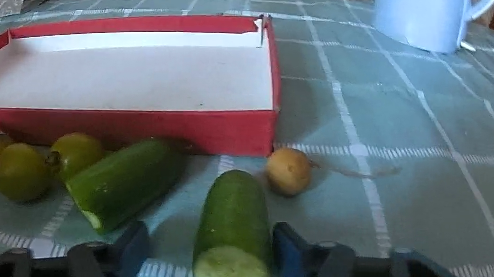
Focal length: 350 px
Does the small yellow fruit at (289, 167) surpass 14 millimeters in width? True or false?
True
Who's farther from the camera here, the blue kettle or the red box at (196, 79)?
The blue kettle is further away.
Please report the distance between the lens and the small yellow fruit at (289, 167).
It's 187 millimeters away.
